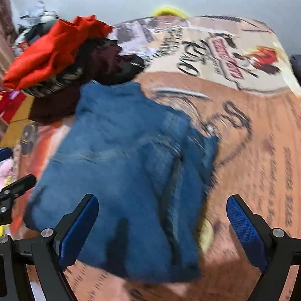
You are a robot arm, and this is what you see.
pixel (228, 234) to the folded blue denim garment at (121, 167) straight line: 12.8 cm
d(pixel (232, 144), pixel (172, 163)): 13.0 cm
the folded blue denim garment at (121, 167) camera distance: 17.8 cm
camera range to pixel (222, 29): 48.1 cm
